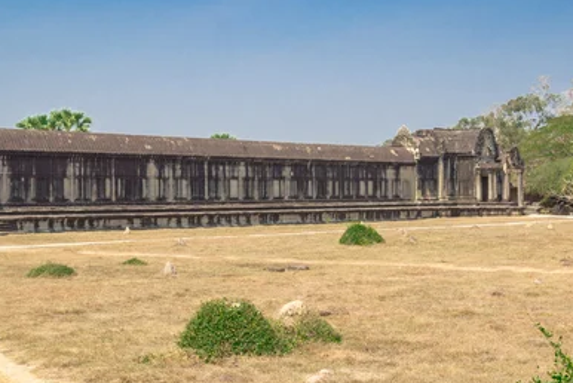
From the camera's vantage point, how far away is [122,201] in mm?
57829

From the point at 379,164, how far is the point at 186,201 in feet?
65.9

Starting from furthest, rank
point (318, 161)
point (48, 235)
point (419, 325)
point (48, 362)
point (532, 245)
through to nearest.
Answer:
point (318, 161) → point (48, 235) → point (532, 245) → point (419, 325) → point (48, 362)

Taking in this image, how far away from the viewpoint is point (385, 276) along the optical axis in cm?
2544

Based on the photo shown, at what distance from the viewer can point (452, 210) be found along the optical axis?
7356 centimetres

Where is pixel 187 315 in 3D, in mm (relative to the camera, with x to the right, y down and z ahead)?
(-2237, 2823, 18485)

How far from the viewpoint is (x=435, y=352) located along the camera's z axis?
14166mm

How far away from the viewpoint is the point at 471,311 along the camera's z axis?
1825cm

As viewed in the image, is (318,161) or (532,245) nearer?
(532,245)

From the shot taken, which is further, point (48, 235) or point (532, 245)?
point (48, 235)

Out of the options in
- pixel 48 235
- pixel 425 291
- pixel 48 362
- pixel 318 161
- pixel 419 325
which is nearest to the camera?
pixel 48 362

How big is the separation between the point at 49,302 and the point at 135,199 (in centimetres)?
3852

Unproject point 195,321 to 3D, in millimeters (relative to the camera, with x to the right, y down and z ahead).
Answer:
(-1663, 2379, 14855)

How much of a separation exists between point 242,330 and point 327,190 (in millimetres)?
54890

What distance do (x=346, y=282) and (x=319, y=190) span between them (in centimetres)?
4499

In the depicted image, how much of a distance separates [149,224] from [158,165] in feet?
19.2

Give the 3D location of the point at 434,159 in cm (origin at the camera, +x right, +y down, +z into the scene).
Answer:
(1419, -306, 7600)

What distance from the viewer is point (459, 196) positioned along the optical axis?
76.6 m

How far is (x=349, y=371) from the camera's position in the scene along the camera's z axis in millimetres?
12993

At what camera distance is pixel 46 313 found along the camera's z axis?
18669 mm

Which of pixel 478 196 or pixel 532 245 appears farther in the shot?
pixel 478 196

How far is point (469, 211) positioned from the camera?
74675 millimetres

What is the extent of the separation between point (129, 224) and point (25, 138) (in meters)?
9.04
